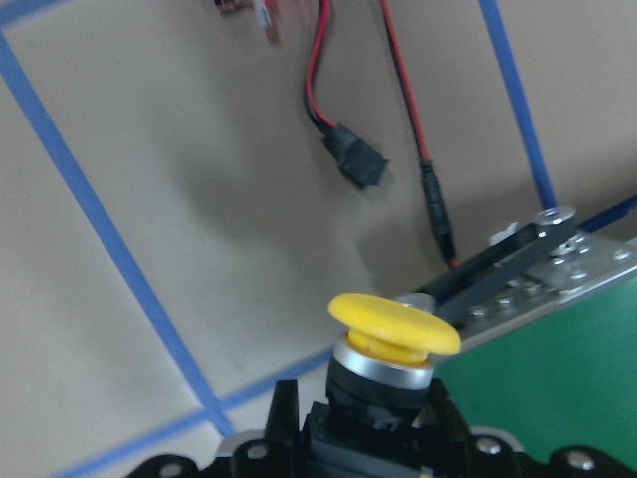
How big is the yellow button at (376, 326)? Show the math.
Real size: about 3.8 cm
Opposite edges: (329, 310), (452, 353)
Size in the image = sqrt((452 - 329)^2 + (353 - 310)^2) = 130 px
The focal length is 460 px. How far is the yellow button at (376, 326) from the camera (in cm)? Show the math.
Depth = focal length * real size / size in the image = 460 * 3.8 / 130 = 13.4 cm
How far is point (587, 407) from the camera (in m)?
0.233
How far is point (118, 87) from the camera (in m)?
0.233
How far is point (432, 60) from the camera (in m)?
0.257
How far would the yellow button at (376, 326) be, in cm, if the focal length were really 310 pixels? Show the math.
Depth = focal length * real size / size in the image = 310 * 3.8 / 130 = 9.1 cm
